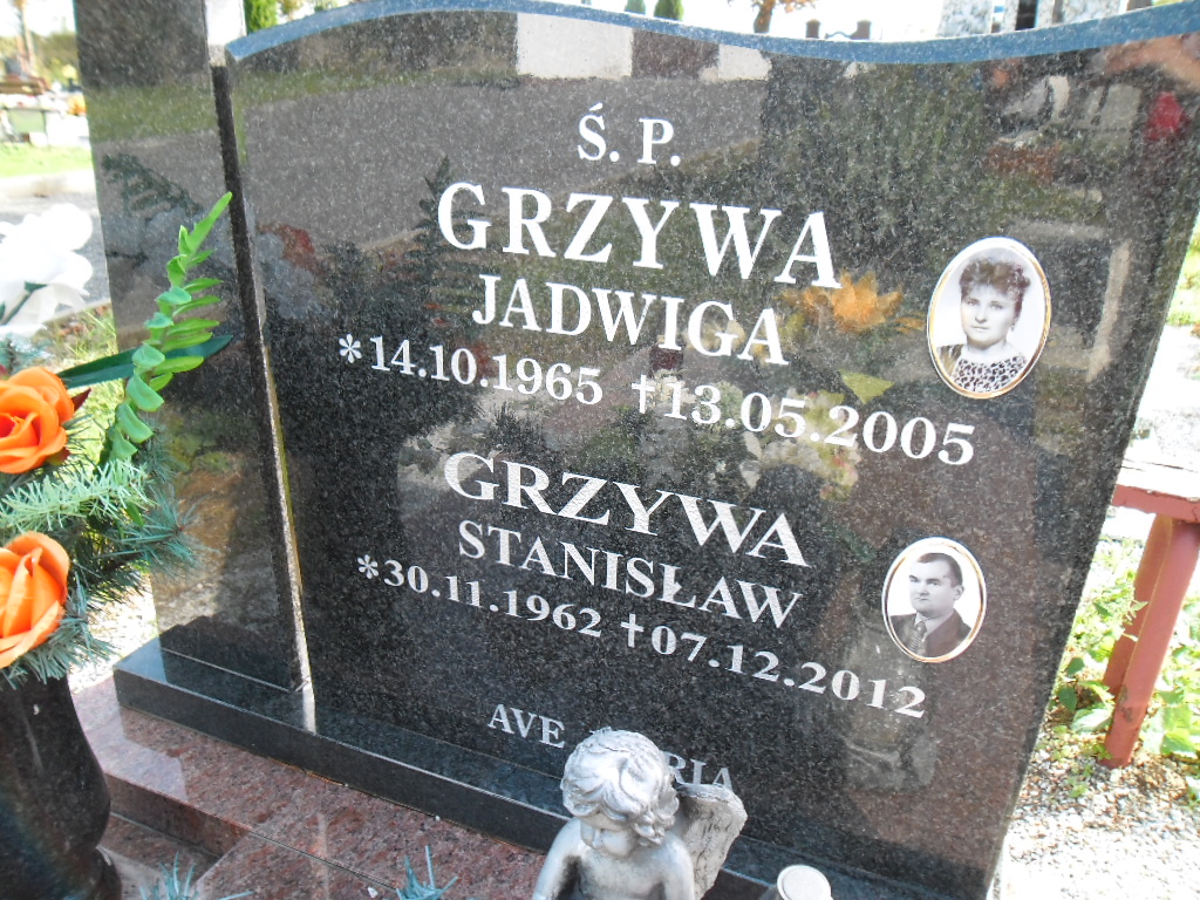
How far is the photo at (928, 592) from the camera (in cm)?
79.8
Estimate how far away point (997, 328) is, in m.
0.693
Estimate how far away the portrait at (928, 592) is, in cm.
79.8
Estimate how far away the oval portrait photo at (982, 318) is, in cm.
69.9
